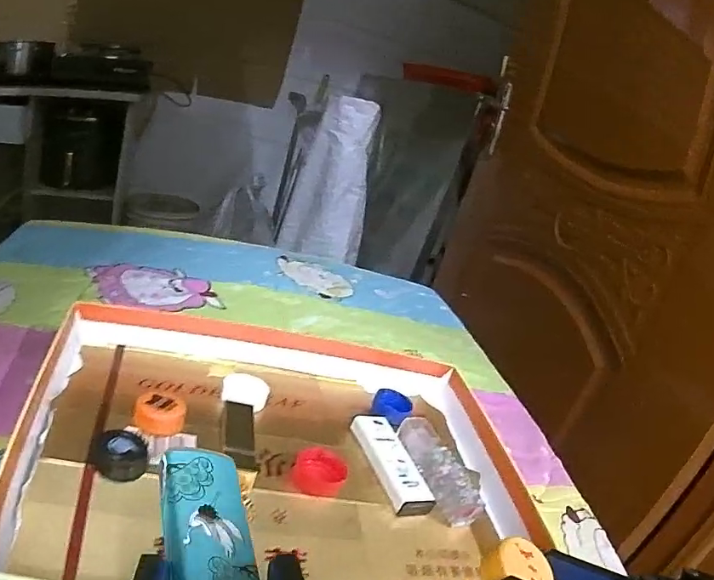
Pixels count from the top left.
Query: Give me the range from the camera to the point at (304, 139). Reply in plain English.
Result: The distance from the camera to the point at (304, 139) is 1.80m.
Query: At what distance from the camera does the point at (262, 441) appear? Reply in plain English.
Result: The point at (262, 441) is at a depth of 0.30m.
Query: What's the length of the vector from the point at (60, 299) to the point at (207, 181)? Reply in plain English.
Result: The point at (60, 299) and the point at (207, 181) are 1.80m apart.
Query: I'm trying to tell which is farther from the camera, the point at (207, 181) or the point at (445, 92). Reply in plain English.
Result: Ranking the point at (207, 181) and the point at (445, 92) by depth, the farther comes out as the point at (207, 181).
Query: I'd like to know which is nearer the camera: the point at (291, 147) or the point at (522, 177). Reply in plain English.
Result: Depth-wise, of the point at (291, 147) and the point at (522, 177), the nearer is the point at (522, 177).
